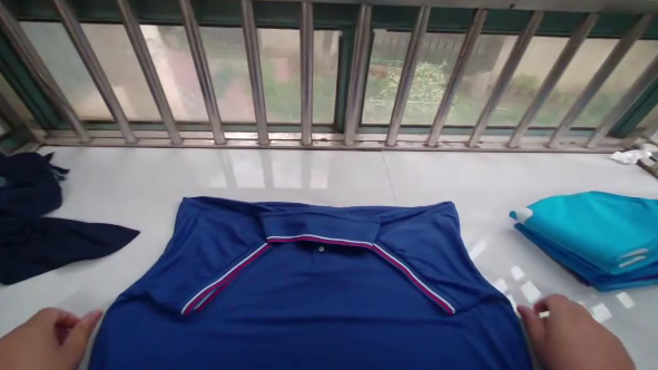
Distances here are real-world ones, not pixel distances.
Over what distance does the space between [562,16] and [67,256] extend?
0.999 metres

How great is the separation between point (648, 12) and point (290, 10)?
0.623 m

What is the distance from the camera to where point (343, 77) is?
0.725 metres

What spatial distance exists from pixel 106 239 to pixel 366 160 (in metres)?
0.539

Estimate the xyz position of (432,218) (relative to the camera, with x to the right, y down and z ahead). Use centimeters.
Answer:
(18.7, 7.6, 64.1)

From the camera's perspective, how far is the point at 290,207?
0.620 m

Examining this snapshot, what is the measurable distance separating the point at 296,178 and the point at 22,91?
64.7 centimetres

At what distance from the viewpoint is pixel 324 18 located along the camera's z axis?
0.597m

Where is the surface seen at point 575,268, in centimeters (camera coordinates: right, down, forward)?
(36.6, 16.1, 53.4)

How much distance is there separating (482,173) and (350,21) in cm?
51.5

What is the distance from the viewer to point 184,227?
61.7cm

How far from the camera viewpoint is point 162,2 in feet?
1.861

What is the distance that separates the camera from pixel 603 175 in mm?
777

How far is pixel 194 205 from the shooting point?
65.5 centimetres

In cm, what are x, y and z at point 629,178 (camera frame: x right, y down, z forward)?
(67.9, -2.1, 77.2)

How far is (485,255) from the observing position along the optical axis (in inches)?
24.39

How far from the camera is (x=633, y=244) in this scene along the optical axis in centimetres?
51.7

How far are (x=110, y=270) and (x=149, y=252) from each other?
0.058 m
